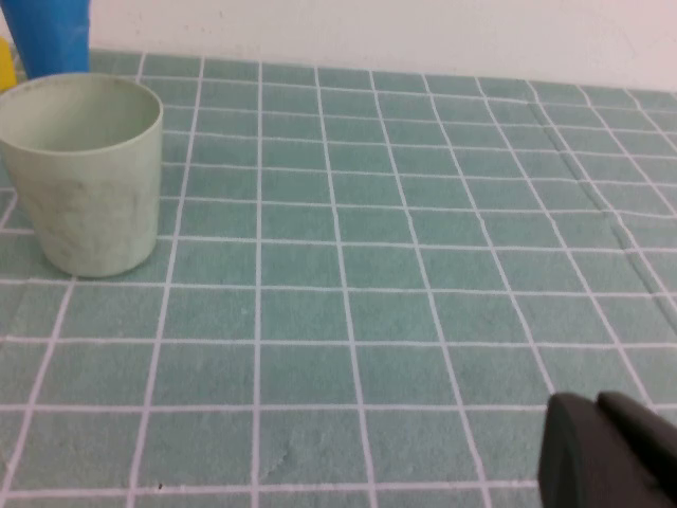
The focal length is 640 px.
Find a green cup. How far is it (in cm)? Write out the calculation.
Location: (80, 134)
Edge pixels: (81, 74), (81, 274)
Apparent span = 274 - 74 = 200 px
Physical span ≈ 10.6 cm
Depth = focal length * physical span / apparent span = 640 * 10.6 / 200 = 33.9 cm
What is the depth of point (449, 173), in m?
0.483
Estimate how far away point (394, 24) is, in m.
0.582
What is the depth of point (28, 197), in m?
0.311
